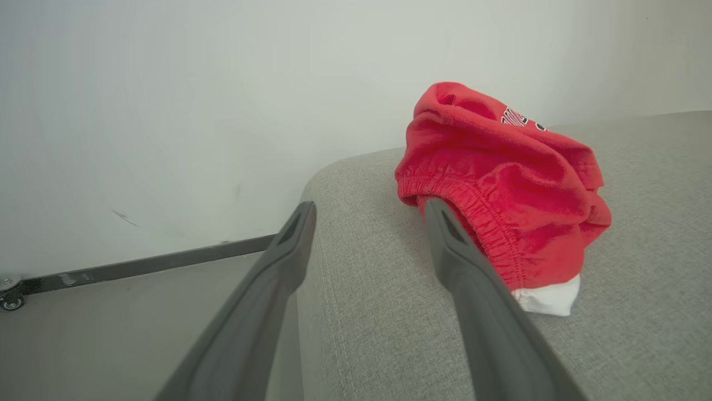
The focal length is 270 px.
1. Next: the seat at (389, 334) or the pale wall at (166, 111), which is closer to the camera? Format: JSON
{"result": "seat"}
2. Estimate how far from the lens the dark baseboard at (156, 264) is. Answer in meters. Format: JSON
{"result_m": 0.711}
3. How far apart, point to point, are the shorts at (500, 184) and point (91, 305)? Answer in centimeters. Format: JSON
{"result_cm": 89.2}
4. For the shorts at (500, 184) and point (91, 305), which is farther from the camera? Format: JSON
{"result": "point (91, 305)"}
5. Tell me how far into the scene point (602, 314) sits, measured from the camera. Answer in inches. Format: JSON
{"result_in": 6.6}
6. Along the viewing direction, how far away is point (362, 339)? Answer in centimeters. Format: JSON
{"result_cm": 19.1}
